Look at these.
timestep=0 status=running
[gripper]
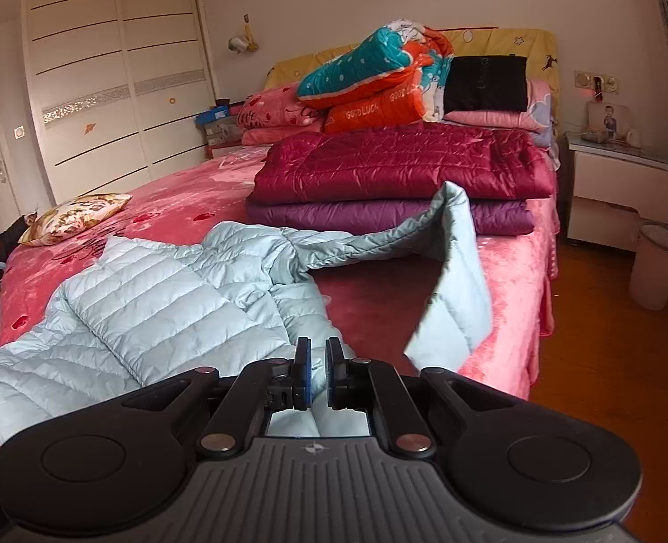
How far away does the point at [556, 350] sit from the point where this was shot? 0.79 meters
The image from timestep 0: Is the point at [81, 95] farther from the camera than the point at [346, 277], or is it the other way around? the point at [81, 95]
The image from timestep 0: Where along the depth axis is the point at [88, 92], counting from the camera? 1.73 meters
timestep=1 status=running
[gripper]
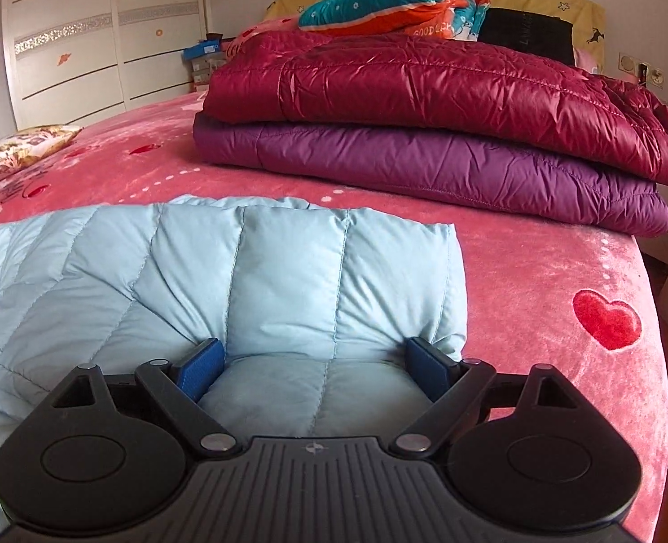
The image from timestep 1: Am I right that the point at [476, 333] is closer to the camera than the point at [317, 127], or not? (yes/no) yes
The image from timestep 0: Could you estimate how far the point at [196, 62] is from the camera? 2.40 meters
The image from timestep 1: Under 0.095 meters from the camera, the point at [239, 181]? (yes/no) no
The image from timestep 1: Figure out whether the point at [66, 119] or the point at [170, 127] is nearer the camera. the point at [170, 127]
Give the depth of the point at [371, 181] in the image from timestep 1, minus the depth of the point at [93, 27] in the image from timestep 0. -1.32 meters
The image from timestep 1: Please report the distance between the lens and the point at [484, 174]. 0.19 meters
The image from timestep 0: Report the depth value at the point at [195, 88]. 2.47 meters
